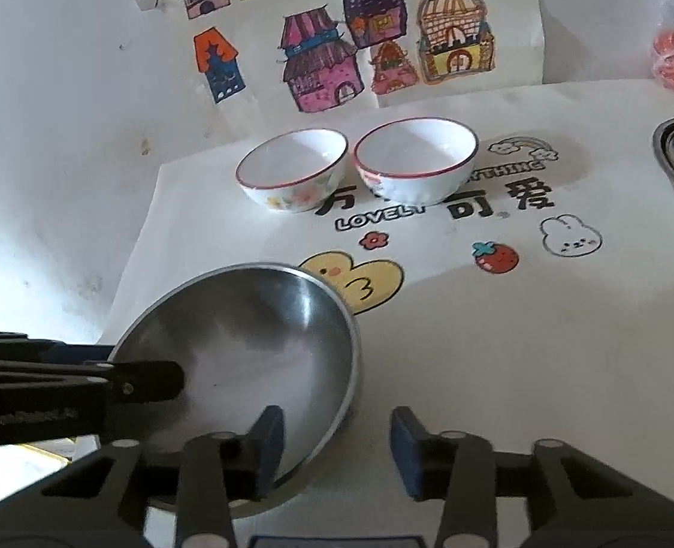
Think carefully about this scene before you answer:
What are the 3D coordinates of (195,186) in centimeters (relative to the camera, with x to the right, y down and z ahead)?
(-14.2, -8.9, 42.6)

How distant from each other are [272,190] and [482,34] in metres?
0.300

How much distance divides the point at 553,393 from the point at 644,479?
0.064 metres

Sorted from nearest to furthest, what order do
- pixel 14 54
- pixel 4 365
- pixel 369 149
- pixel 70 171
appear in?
1. pixel 4 365
2. pixel 369 149
3. pixel 14 54
4. pixel 70 171

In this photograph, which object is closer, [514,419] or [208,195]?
[514,419]

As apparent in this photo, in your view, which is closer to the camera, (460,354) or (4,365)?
(4,365)

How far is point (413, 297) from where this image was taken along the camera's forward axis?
257 mm

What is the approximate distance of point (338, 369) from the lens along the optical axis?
168 millimetres

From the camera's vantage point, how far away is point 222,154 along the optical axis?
46.4cm

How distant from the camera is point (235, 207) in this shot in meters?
0.378

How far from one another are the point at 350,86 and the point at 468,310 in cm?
31.6

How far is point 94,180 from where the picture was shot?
0.501 meters

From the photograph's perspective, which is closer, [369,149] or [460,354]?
[460,354]

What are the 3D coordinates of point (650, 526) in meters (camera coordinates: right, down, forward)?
(0.050, 0.038, 0.048)

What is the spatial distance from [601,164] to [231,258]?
0.307 meters

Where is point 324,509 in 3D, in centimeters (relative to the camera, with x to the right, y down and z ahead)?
(-0.6, 10.5, 17.8)

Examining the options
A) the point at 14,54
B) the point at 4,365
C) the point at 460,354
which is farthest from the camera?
the point at 14,54

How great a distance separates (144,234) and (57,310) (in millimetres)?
404

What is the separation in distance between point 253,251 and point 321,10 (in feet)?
0.865

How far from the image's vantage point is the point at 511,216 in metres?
0.289

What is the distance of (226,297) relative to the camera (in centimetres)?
20.2

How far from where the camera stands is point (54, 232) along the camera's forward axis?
0.547 meters

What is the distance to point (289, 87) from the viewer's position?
45.0 cm
